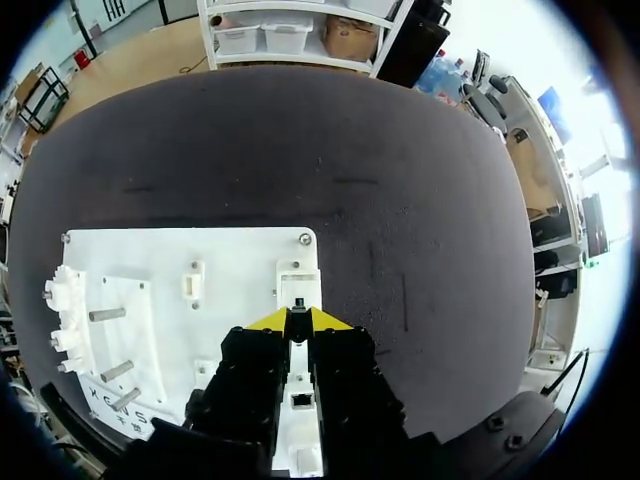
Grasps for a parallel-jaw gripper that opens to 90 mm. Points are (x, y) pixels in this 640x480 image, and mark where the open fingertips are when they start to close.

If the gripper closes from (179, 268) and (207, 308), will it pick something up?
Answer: Yes

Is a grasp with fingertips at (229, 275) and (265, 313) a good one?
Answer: No

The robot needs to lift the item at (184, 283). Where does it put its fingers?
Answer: [[175, 282], [215, 285]]

